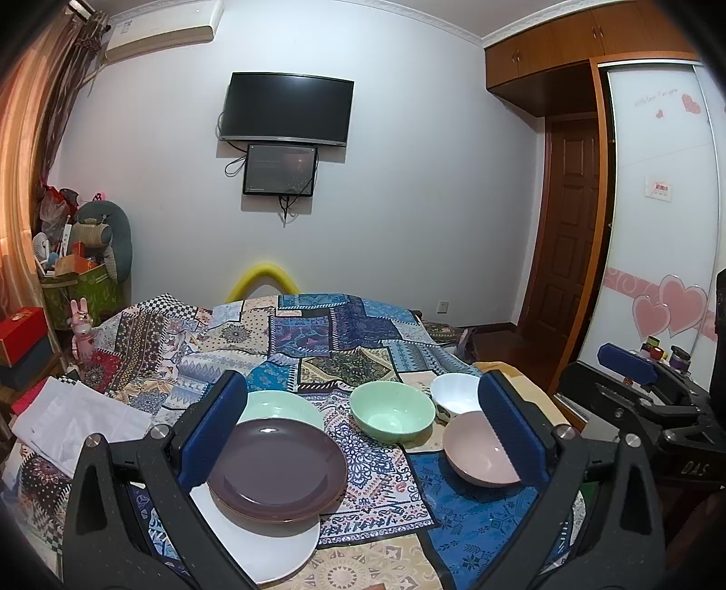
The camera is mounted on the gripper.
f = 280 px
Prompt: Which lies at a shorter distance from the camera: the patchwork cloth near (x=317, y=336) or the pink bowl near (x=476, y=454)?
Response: The pink bowl.

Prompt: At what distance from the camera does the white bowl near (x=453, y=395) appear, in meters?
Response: 0.511 meters.

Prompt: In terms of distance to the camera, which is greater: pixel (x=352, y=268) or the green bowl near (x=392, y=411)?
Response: Pixel (x=352, y=268).

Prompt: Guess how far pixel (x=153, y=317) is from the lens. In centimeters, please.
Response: 75.2 centimeters.

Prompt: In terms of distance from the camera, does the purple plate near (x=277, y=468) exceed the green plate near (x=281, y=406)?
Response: No.

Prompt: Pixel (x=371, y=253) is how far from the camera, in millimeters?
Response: 1704 millimeters.

